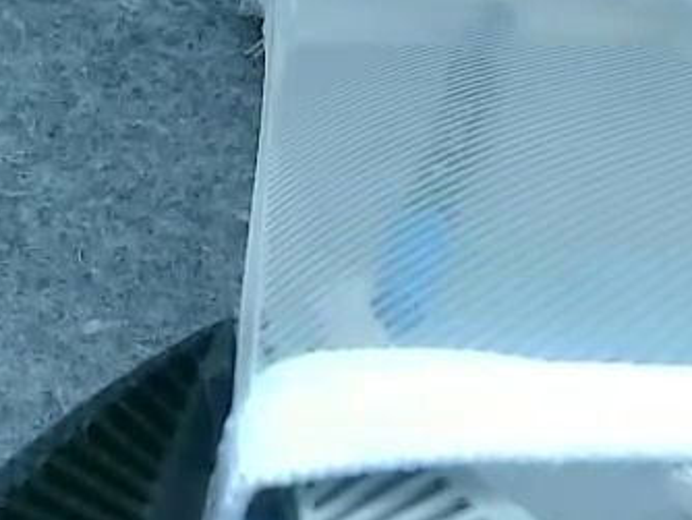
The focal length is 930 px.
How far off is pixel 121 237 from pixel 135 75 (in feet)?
0.154

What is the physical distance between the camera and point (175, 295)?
26.9 cm

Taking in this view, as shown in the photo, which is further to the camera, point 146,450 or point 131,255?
point 131,255

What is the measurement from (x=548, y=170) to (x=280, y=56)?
0.262 feet

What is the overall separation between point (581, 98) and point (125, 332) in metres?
0.145

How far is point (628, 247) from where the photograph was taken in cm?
26.1

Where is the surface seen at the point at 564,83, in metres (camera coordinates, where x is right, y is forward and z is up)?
(0.060, 0.261, 0.049)

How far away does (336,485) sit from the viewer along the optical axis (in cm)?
9.9

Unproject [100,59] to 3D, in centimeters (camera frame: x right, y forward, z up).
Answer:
(-7.0, 26.2, 5.8)

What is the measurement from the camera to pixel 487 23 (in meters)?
0.263

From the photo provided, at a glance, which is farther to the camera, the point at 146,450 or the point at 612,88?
the point at 612,88

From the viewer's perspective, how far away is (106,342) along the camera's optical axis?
0.270 meters

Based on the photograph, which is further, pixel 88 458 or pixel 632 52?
pixel 632 52

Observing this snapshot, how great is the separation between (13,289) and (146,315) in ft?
0.131

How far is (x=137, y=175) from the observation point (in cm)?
26.5

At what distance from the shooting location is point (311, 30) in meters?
0.259

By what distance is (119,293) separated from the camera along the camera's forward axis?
0.268m

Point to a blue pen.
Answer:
(415, 266)
